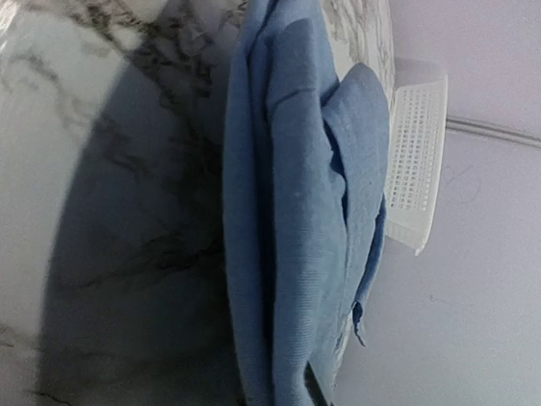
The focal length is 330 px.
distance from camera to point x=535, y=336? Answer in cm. about 56.6 cm
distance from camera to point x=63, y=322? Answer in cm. about 6.5 cm
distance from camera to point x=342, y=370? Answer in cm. about 73.0 cm
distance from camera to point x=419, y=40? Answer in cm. about 50.3 cm
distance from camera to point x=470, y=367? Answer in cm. about 61.5 cm
